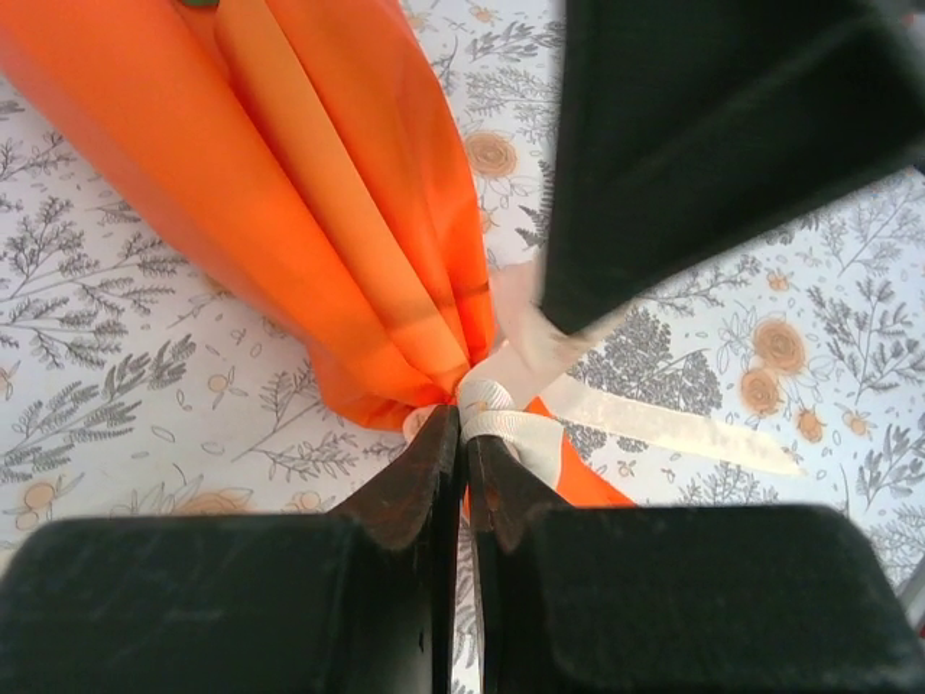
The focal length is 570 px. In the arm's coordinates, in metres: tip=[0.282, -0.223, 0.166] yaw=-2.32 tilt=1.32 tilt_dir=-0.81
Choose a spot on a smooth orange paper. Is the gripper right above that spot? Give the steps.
Smooth orange paper: pixel (278, 133)
Spot straight below the gripper: (399, 515)
Offset right in the image ≈ -0.071 m
Offset up in the image ≈ 0.141 m
Image right, in the arm's axes = (cos(yaw), sin(yaw)) = (cos(-2.32), sin(-2.32)) = (-0.681, -0.732)
Image up, in the arm's axes = (-sin(yaw), cos(yaw)) = (0.732, -0.681)
Move = offset right * image right + offset up * image up = -0.071 * (-0.681, -0.732) + 0.141 * (0.732, -0.681) = (0.152, -0.044) m
New position = tip + move = (0.282, -0.223) + (0.152, -0.044) = (0.434, -0.267) m
Length of the move = sqrt(0.152^2 + (-0.044)^2) = 0.158 m
Lined up (within 0.02 m)? 0.158 >= 0.02, so no
